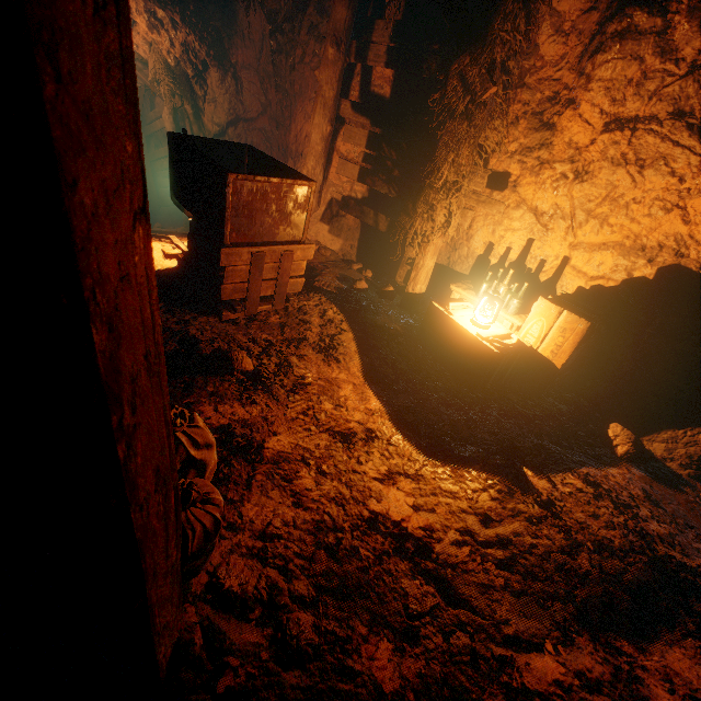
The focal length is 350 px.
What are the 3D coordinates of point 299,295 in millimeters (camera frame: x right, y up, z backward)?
(-686, 745, -4723)

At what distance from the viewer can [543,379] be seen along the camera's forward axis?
13.3 ft

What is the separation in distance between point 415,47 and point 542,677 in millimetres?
6470

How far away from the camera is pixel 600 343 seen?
4.26 m

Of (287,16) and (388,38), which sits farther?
(287,16)

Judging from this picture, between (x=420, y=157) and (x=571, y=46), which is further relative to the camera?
(x=420, y=157)

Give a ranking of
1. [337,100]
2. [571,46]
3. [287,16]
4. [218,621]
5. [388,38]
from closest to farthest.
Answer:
1. [218,621]
2. [571,46]
3. [388,38]
4. [337,100]
5. [287,16]

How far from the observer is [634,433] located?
3.84 metres

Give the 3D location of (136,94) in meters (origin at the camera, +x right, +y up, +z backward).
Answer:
(-0.31, 0.37, -0.51)

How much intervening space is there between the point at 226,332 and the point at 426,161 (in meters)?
3.58

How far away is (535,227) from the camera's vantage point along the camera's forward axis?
4.48 metres

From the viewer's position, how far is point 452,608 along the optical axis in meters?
2.07

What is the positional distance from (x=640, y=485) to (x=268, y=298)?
4.41m

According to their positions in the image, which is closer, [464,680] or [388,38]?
[464,680]

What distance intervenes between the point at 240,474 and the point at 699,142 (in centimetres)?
489

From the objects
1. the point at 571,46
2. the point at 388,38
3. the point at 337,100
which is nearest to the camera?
the point at 571,46

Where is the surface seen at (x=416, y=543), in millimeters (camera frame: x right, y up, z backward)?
(443, -1293, -2344)

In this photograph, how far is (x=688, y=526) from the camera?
9.91ft

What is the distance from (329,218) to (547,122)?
3.49m

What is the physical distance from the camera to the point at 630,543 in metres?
2.62

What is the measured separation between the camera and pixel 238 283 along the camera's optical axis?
3.83 m

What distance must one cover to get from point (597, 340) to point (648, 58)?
2777 mm

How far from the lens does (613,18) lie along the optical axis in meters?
3.12
